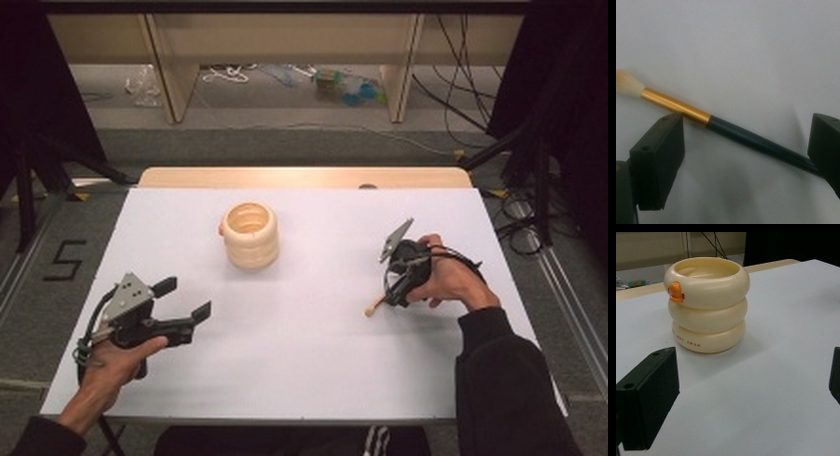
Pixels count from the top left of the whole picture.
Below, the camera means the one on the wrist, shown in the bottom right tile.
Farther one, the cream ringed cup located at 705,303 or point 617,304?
point 617,304
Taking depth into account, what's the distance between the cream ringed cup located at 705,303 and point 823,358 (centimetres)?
about 17.5 centimetres
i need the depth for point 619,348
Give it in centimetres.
about 27.7 centimetres
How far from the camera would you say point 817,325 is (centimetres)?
about 33.5 centimetres
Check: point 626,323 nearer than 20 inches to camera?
yep
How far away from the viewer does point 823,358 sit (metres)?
about 0.271 metres
